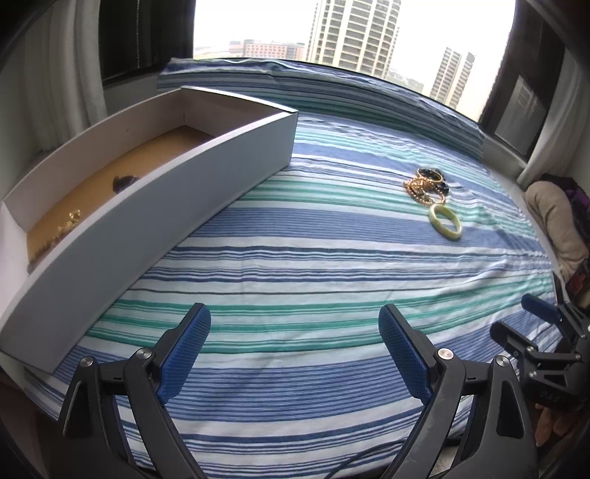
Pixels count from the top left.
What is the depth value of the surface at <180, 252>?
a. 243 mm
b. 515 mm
a. 243 mm
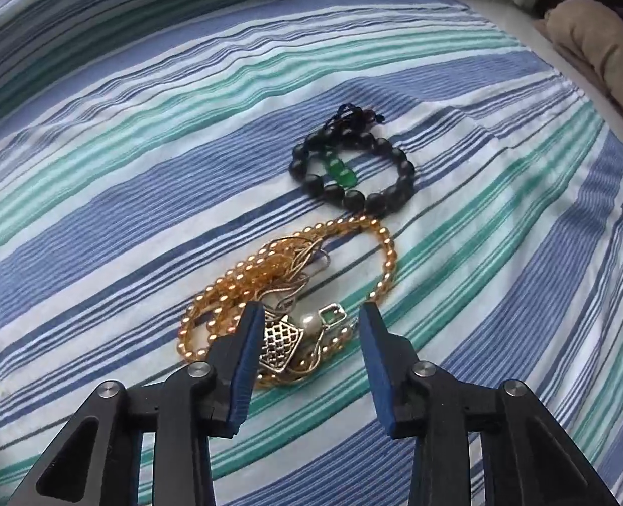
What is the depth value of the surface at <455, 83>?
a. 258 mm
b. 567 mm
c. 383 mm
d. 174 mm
a. 258 mm
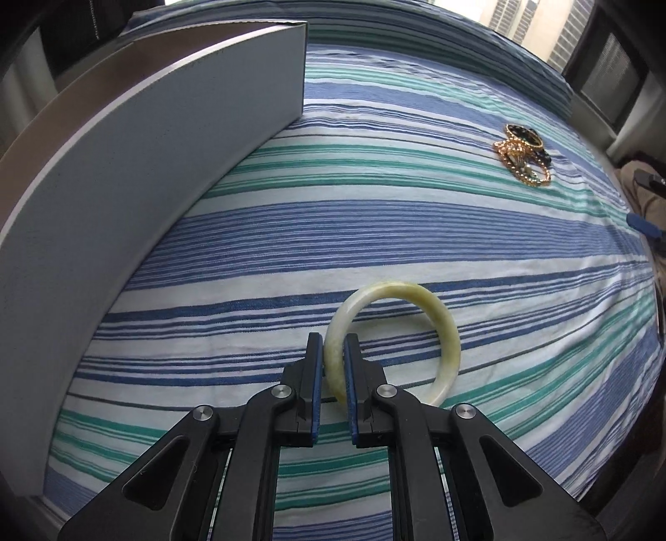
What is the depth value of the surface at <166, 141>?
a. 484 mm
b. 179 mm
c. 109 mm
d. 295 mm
c. 109 mm
